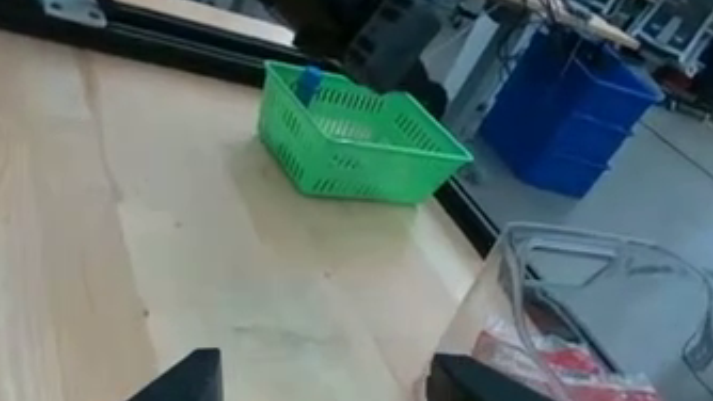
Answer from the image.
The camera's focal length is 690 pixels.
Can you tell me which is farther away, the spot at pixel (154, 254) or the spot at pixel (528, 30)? the spot at pixel (528, 30)
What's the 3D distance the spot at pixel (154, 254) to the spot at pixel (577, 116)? approx. 2.95 m
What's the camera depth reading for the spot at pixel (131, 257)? approx. 0.37 m
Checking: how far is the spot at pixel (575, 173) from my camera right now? approx. 3.35 m
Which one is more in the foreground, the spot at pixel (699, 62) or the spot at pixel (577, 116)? the spot at pixel (577, 116)
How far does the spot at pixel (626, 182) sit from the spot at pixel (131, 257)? approx. 3.89 m
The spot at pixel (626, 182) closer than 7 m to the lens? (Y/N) Y
